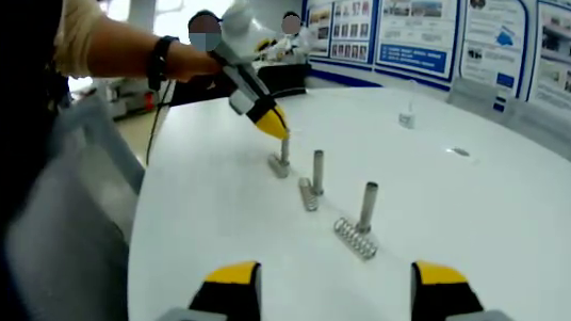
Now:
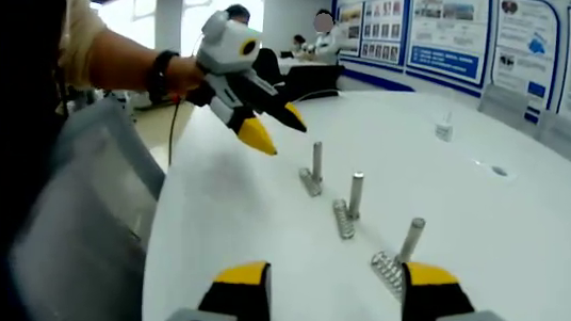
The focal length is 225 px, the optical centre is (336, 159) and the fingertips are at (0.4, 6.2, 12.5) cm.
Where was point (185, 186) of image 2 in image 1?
[164, 178]
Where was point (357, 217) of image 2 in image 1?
[321, 192]
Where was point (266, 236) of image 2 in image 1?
[242, 221]
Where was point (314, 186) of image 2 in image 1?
[282, 170]
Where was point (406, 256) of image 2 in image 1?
[366, 222]
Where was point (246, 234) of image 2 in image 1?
[223, 221]
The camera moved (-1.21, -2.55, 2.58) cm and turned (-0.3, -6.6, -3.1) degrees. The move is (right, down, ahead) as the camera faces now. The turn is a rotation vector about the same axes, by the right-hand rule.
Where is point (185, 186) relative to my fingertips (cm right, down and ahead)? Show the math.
Same point in image 1: (164, 178)
Lens distortion: too large to triangulate
Depth by eye ≈ 27.1 cm
Right of the camera ≈ -21.8 cm
Down from the camera ≈ 3.9 cm
From the fingertips = (right, down, depth) - fingertips = (-21.8, 3.9, 27.1) - (0.4, 6.2, 12.5) = (-22.2, -2.3, 14.6) cm
If I closed now, would that point be between the fingertips? no
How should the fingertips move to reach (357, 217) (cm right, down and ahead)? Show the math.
Same point in image 1: (321, 192)
Lens distortion: small
Corrected for the turn = (321, 192) rotated by (0.3, 6.6, 3.1) degrees = (345, 191)
Disparity in y = 191 - 217 = -26 px
Pixels from centre = 191 - 159 = 32 px
Depth = (focal length · move down - pixels from centre · move ahead) / disparity = (225 · (-2.55) - 32 · 2.58) / (-26) = (-573.75 - 82.56) / (-26) = -656.31 / (-26) = 25.2 cm
Right of the camera ≈ 2.4 cm
Down from the camera ≈ 6.7 cm
From the fingertips = (right, down, depth) - fingertips = (2.4, 6.7, 25.2) - (0.4, 6.2, 12.5) = (2.0, 0.5, 12.7) cm
If I closed now, would that point be between the fingertips? no
